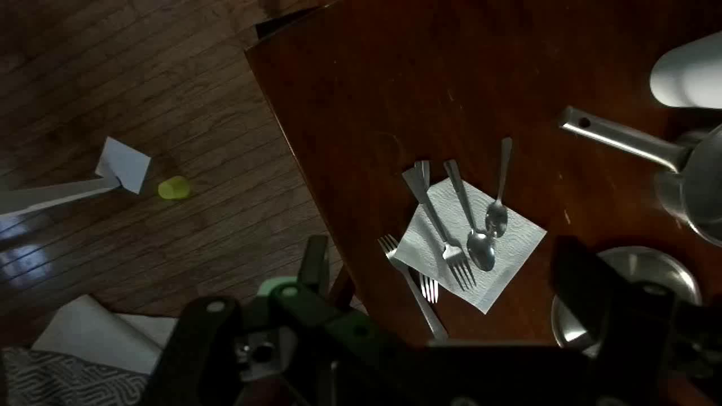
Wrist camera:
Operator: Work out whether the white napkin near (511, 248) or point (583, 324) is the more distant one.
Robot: The white napkin near (511, 248)
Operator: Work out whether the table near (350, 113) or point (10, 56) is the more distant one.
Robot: Point (10, 56)
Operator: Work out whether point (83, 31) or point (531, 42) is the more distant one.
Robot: Point (83, 31)
